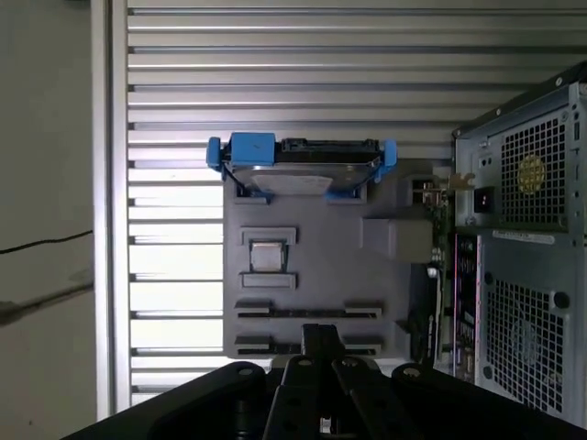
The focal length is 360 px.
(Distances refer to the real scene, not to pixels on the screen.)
Q1. how far the point at 515,115 from the point at 459,290
A1. About 16.9 centimeters.

Q2. Estimate how far from the lens the point at 13,216 is.
A2. About 119.7 centimeters.

Q3. Work out how far the point at 459,290 is from the camera's viewpoint.
A3. About 35.8 centimeters.

